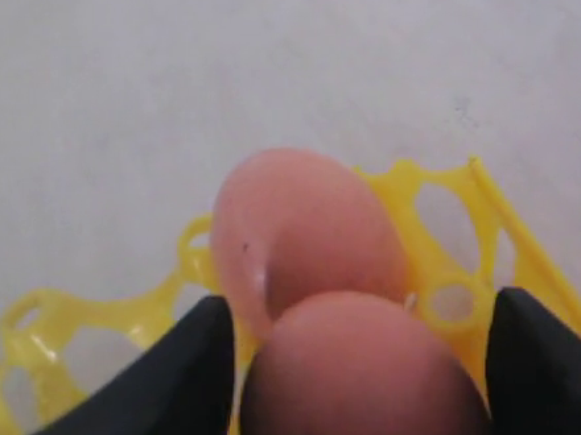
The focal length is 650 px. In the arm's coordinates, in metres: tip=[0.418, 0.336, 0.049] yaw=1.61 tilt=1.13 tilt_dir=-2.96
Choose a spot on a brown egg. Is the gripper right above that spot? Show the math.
Brown egg: at (362, 414)
Going straight down, the gripper lands at: (362, 339)
Error right in the image ≈ 0.004 m
Error up in the image ≈ -0.021 m
Image right, in the arm's axes = (cos(yaw), sin(yaw)) = (cos(1.61), sin(1.61)) = (-0.039, 0.999)
Image up, in the arm's axes = (-sin(yaw), cos(yaw)) = (-0.999, -0.039)
Move = error right * image right + error up * image up = 0.004 * (-0.039, 0.999) + (-0.021) * (-0.999, -0.039) = (0.021, 0.005) m
New position = tip + move = (0.418, 0.336) + (0.021, 0.005) = (0.439, 0.341) m
Length of the move = sqrt(0.021^2 + 0.005^2) = 0.022 m
Lined up (within 0.02 m)? 0.022 >= 0.02, so no
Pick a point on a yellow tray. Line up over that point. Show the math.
Yellow tray: at (479, 199)
Going straight down, the gripper lands at: (362, 339)
Error right in the image ≈ 0.022 m
Error up in the image ≈ 0.074 m
Image right, in the arm's axes = (cos(yaw), sin(yaw)) = (cos(1.61), sin(1.61)) = (-0.039, 0.999)
Image up, in the arm's axes = (-sin(yaw), cos(yaw)) = (-0.999, -0.039)
Move = error right * image right + error up * image up = 0.022 * (-0.039, 0.999) + 0.074 * (-0.999, -0.039) = (-0.075, 0.019) m
New position = tip + move = (0.418, 0.336) + (-0.075, 0.019) = (0.343, 0.355) m
Length of the move = sqrt((-0.075)^2 + 0.019^2) = 0.077 m
Already lined up (within 0.02 m)? 0.077 >= 0.02, so no
